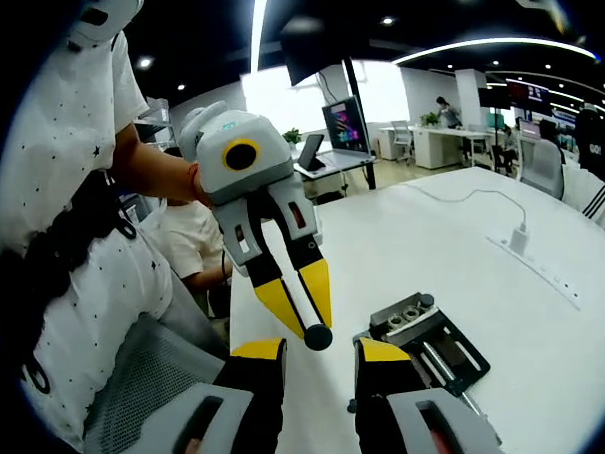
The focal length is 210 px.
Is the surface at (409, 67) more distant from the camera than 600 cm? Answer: no
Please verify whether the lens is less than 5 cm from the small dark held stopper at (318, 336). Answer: no
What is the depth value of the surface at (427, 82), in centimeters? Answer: 370.5
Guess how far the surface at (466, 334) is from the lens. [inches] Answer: 7.9
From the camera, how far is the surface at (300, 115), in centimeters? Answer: 388.1
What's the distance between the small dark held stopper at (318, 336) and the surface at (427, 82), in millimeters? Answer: 6005
